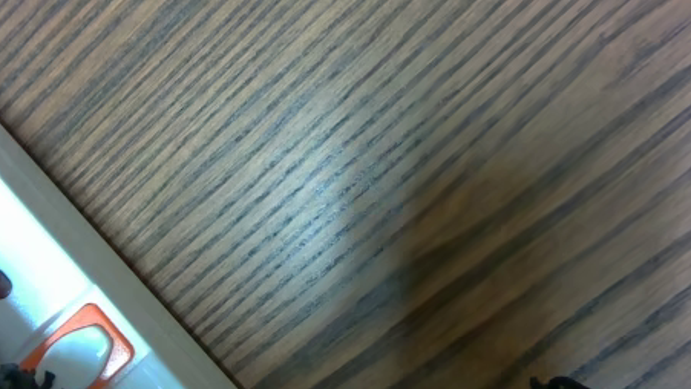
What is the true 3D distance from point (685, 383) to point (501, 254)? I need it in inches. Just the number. 2
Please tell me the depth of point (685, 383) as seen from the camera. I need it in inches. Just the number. 4
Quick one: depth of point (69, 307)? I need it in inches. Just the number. 4
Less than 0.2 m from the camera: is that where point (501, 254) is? yes
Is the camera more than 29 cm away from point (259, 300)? no
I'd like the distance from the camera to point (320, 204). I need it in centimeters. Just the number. 12
